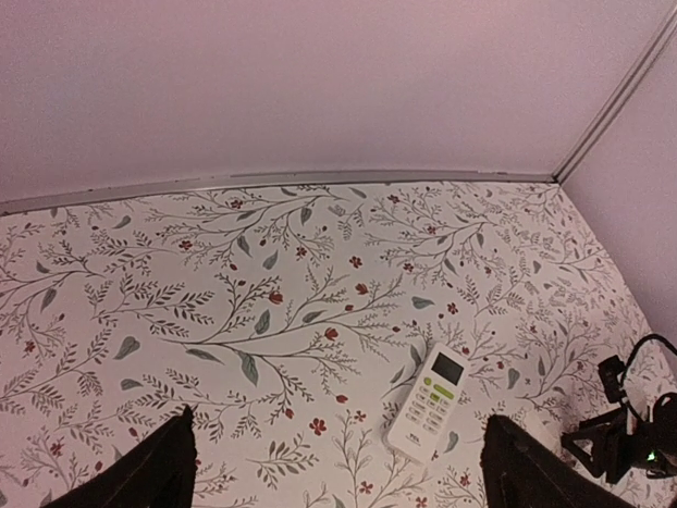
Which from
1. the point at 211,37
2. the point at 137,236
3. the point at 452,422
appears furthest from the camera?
the point at 137,236

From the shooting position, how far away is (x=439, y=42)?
0.436 m

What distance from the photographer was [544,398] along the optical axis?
42.2 cm

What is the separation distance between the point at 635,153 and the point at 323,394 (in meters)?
0.812

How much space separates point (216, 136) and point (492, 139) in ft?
1.604

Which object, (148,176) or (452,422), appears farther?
(148,176)

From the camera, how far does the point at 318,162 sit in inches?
21.72

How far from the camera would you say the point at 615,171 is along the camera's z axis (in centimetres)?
68.0

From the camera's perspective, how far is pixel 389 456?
33.8cm

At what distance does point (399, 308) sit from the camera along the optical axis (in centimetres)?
45.0

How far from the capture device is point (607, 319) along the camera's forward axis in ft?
1.809

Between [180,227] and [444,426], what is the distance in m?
0.385

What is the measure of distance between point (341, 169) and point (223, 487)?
0.465m

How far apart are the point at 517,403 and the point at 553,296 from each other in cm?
21.7

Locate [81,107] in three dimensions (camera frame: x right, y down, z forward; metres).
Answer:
(-0.301, -0.171, 0.339)

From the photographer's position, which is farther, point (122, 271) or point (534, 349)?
point (534, 349)

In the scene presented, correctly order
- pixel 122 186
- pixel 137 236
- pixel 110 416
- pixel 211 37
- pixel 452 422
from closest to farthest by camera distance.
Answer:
pixel 110 416 < pixel 211 37 < pixel 452 422 < pixel 137 236 < pixel 122 186

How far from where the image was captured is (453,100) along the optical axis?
530mm

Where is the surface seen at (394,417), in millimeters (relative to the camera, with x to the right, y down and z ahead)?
(58, 168, 355)

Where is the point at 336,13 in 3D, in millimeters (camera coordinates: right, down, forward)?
(-2, -276, 366)

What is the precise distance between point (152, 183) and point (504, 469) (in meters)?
0.505

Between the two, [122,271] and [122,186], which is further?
[122,186]

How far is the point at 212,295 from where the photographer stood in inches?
15.50
